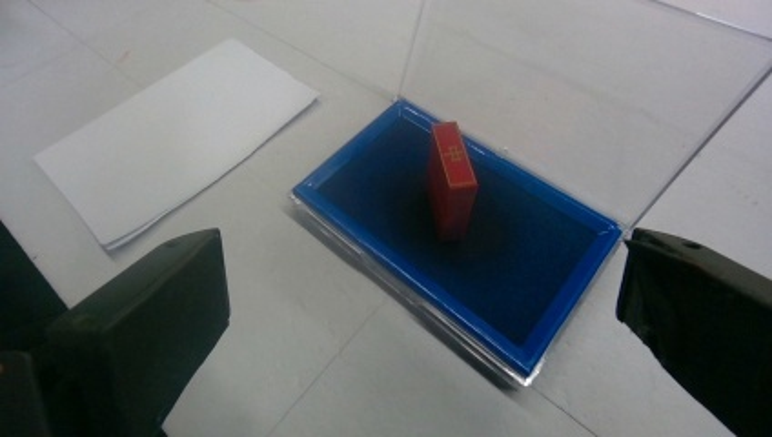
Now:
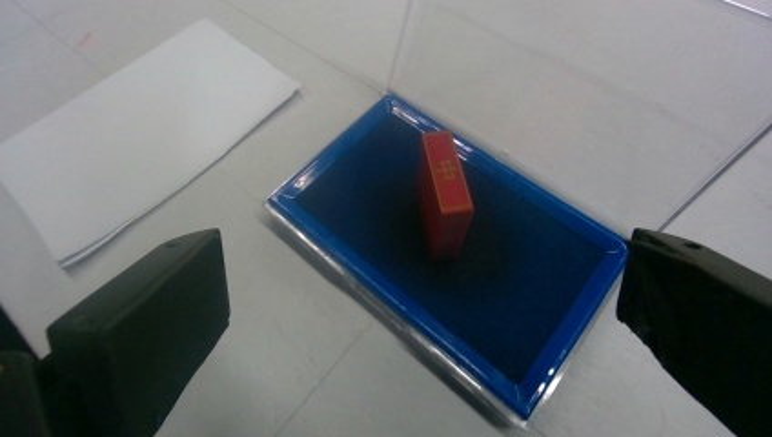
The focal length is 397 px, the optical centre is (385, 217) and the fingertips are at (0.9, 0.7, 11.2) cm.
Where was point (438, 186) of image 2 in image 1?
[446, 166]
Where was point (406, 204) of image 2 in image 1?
[417, 194]
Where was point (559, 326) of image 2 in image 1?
[556, 297]
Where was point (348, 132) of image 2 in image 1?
[363, 132]
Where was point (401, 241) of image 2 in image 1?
[412, 224]
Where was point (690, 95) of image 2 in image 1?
[672, 101]
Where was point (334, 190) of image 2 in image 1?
[351, 181]
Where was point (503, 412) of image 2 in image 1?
[507, 374]
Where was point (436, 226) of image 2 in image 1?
[444, 206]
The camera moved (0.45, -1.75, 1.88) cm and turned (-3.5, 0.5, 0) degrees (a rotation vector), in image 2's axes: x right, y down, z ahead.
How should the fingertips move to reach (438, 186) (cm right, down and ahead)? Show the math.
Match in image 1: (446, 166)
Lens distortion: small
With the camera's turn undone = (446, 166) rotated by (3.5, -0.5, 0) degrees = (443, 141)
Shift in y = 141 - 186 = -45 px
Pixels from centre = 141 - 217 = -76 px
Depth = (focal length * move down - pixels from centre * move ahead) / shift = (397 * (-1.75) - (-76) * 1.88) / (-45) = (-694.75 - (-142.88)) / (-45) = -551.87 / (-45) = 12.3 cm
Right of the camera = (x - centre x) * depth / focal length = (438 - 385) * 12.3 / 397 = 1.6 cm
Down from the camera = (y - centre y) * depth / focal length = (186 - 217) * 12.3 / 397 = -1.0 cm
From the fingertips = (right, down, depth) - fingertips = (1.6, -1.0, 12.3) - (0.9, 0.7, 11.2) = (0.7, -1.7, 1.1) cm
Between the fingers? no
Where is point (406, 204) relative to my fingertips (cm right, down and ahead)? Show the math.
Match in image 1: (417, 194)
Lens distortion: small
With the camera's turn undone = (417, 194) rotated by (3.5, -0.5, 0) degrees = (414, 170)
Shift in y = 170 - 204 = -34 px
Pixels from centre = 170 - 217 = -47 px
Depth = (focal length * move down - pixels from centre * move ahead) / shift = (397 * (-1.75) - (-47) * 1.88) / (-34) = (-694.75 - (-88.36)) / (-34) = -606.39 / (-34) = 17.8 cm
Right of the camera = (x - centre x) * depth / focal length = (406 - 385) * 17.8 / 397 = 0.9 cm
Down from the camera = (y - centre y) * depth / focal length = (204 - 217) * 17.8 / 397 = -0.6 cm
From the fingertips = (right, down, depth) - fingertips = (0.9, -0.6, 17.8) - (0.9, 0.7, 11.2) = (0.0, -1.3, 6.6) cm
Between the fingers? no
